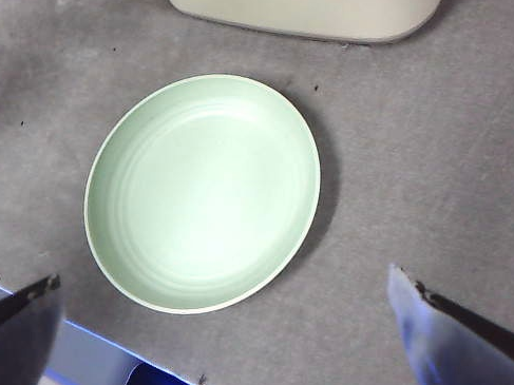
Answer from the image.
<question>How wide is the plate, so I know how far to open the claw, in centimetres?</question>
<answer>about 19.5cm</answer>
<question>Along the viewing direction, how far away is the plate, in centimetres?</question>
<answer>about 38.8cm</answer>
